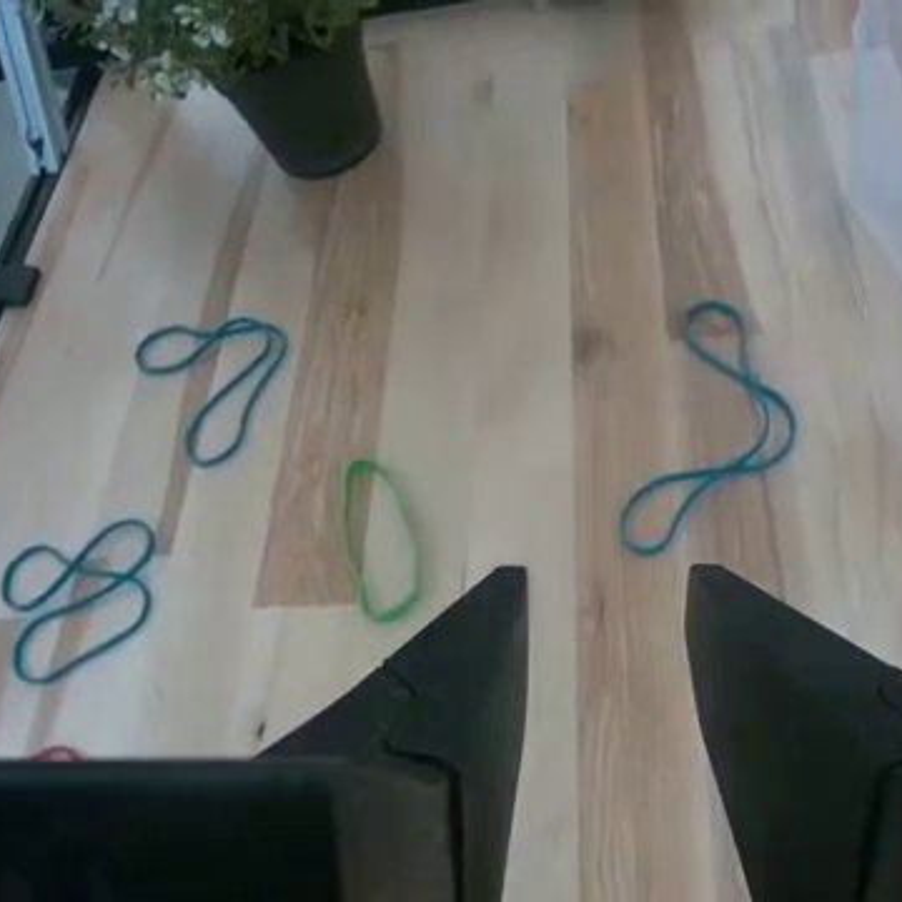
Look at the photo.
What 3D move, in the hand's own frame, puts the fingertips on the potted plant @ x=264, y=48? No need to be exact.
left 13 cm / up 10 cm / forward 31 cm
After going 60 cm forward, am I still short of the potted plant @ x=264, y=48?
no
